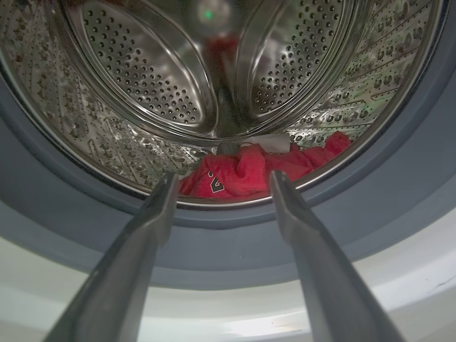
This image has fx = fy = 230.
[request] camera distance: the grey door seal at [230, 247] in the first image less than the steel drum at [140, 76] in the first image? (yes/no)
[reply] yes
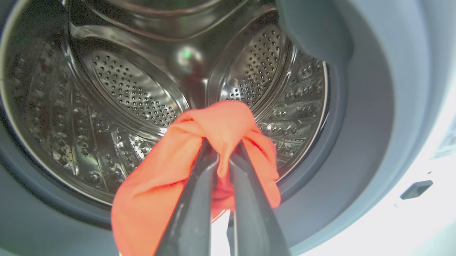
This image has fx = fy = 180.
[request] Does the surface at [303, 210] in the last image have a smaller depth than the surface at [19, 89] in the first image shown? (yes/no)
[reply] no
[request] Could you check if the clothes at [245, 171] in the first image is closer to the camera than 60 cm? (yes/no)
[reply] yes
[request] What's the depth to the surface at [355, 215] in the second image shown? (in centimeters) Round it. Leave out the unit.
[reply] 15
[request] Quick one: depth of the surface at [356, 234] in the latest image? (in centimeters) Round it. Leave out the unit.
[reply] 18
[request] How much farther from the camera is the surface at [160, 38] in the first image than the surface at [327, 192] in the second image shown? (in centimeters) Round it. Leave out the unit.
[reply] 24
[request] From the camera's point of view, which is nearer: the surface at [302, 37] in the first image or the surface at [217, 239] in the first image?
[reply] surface at [217, 239] in the first image
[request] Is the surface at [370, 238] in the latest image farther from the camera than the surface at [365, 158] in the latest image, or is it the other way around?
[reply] surface at [370, 238] in the latest image
